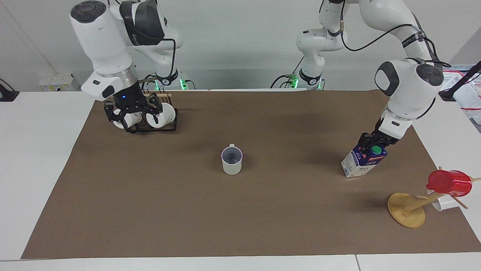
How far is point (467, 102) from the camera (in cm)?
221.5
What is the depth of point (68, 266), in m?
0.757
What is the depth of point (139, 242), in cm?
79.9
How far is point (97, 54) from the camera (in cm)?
48.9
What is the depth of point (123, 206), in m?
0.875
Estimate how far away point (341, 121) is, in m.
1.133
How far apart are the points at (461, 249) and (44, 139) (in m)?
1.717
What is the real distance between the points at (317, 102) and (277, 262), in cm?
78.3
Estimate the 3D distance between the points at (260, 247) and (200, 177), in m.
0.349
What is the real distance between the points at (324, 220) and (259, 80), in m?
1.403
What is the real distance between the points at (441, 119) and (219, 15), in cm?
141.1
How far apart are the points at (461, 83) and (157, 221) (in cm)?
158.8
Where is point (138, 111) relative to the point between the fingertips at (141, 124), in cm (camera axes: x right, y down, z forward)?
1.4, -3.4, -5.3
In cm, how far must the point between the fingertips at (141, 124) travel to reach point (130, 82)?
18.4
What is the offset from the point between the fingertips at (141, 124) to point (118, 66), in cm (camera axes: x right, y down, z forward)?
3.1, -12.4, -19.3
